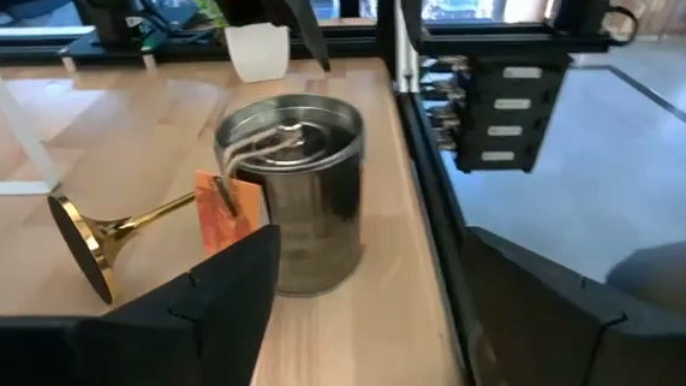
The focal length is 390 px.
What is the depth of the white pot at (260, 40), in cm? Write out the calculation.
Real size ≈ 6.5 cm
Opposite edges: (230, 55), (288, 49)
Size in pixels = √((288 − 230)² + (55 − 49)²) = 58 px
Depth = focal length × real size / size in pixels = 390 × 6.5 / 58 = 43.7 cm
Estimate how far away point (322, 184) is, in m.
0.180
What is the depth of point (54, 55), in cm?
51.2
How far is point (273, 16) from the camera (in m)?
0.278
